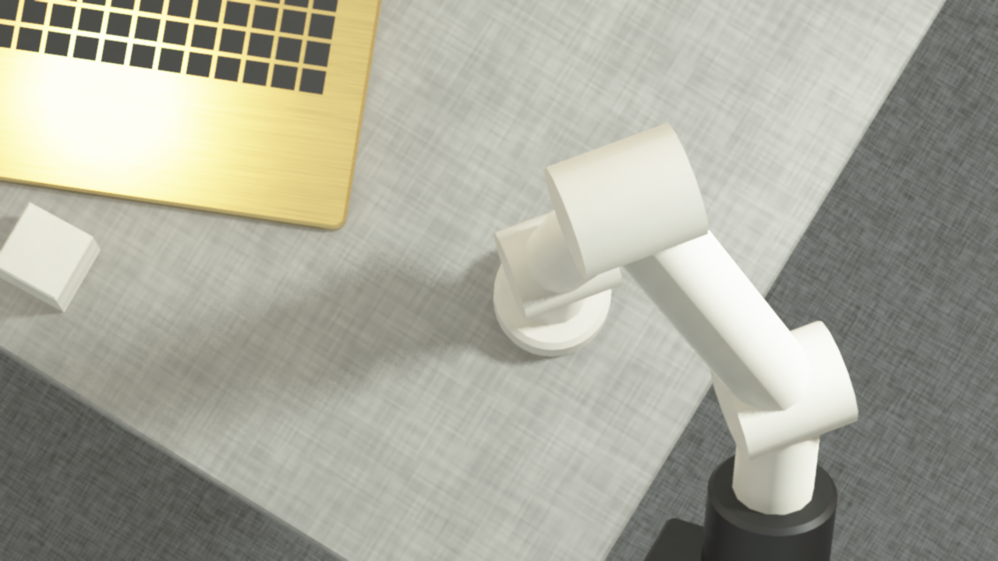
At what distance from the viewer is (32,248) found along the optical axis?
83.23 inches

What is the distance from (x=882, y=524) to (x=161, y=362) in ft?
2.950

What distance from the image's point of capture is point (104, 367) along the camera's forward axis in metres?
2.149

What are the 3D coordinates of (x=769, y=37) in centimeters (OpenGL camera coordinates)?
(18.1, 16.2, -219.4)

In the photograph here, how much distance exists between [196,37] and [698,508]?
843 mm

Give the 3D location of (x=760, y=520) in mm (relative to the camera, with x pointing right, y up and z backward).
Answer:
(143, -131, -1789)

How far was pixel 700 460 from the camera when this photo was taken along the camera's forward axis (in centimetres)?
284.9

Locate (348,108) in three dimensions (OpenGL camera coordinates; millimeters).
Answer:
(-100, 114, -2170)

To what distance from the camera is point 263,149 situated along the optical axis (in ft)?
7.100

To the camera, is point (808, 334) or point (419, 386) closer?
point (808, 334)

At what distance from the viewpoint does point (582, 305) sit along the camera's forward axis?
83.04 inches

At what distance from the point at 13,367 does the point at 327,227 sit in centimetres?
77.4

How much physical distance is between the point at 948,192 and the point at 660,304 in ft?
4.267

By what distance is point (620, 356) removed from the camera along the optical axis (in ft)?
7.066

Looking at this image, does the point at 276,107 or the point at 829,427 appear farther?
the point at 276,107

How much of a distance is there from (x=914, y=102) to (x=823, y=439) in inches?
12.33

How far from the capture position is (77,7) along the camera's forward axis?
2180mm

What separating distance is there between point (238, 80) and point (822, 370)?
22.85 inches

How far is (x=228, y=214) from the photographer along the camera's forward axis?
7.092 ft

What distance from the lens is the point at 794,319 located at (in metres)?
2.872

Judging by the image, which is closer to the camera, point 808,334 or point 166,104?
point 808,334
